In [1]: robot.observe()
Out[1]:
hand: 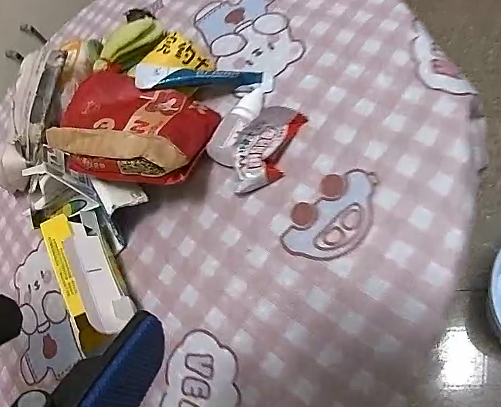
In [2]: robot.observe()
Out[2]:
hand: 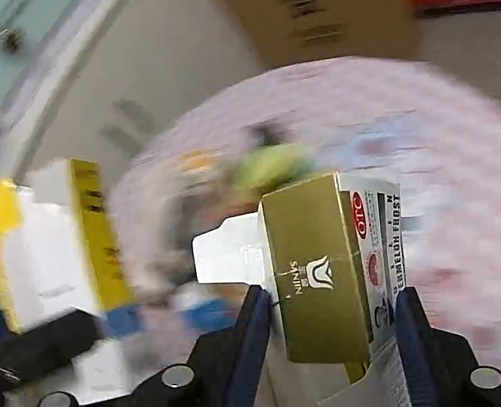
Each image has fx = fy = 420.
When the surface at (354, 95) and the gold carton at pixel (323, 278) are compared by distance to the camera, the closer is the gold carton at pixel (323, 278).
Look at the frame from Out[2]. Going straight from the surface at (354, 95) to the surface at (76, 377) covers 36.1 cm.
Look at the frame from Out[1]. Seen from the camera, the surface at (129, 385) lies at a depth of 9.0 cm.
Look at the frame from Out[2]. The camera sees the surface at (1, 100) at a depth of 71.3 cm.
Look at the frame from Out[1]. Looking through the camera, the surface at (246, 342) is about 24.5 cm away.
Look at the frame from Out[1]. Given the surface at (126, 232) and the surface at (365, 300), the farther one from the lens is the surface at (126, 232).
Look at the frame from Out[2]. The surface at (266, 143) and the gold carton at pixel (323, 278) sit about 31.8 cm from each other.
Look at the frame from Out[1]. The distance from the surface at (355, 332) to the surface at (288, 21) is 24.7 cm.
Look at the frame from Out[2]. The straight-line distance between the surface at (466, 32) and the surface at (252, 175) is 126.0 cm.
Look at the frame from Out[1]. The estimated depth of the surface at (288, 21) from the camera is 32.5 cm.
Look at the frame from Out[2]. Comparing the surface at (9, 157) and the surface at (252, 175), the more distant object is the surface at (9, 157).
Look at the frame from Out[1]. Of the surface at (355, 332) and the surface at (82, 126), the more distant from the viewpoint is the surface at (82, 126).
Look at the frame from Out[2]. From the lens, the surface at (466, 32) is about 122.0 cm away.
